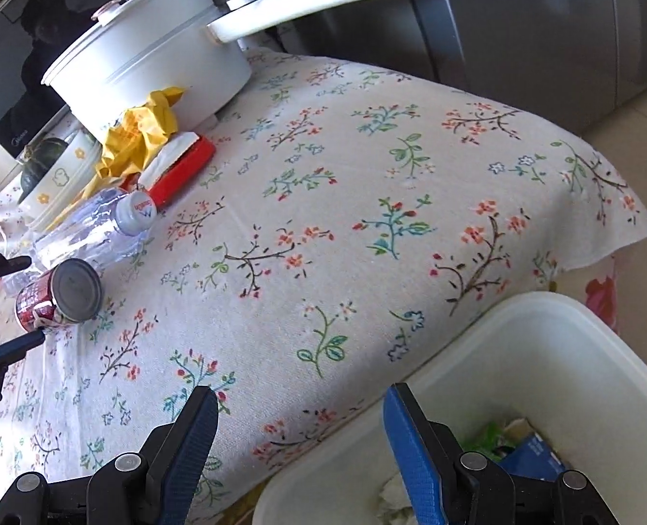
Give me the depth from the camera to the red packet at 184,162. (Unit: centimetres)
The red packet at 184,162 appears at a camera distance of 26.2 cm.
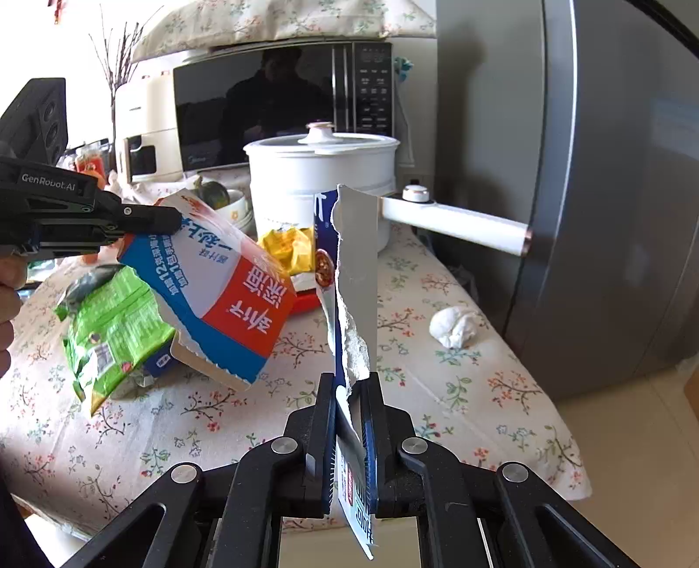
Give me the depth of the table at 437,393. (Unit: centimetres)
The table at 437,393 appears at a camera distance of 25.8 cm.
